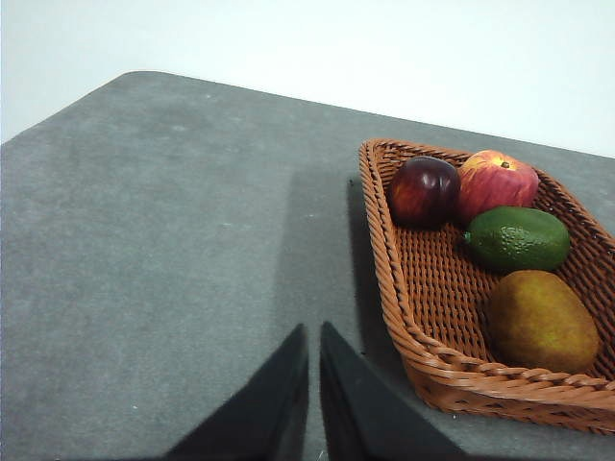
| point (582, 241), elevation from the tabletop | 4.9 cm |
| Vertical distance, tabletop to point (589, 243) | 5.1 cm |
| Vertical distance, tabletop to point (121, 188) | 0.0 cm |
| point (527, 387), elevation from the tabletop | 5.6 cm |
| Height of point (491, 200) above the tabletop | 5.3 cm |
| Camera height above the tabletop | 20.3 cm |
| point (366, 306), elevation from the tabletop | 0.0 cm |
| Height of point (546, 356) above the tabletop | 3.8 cm |
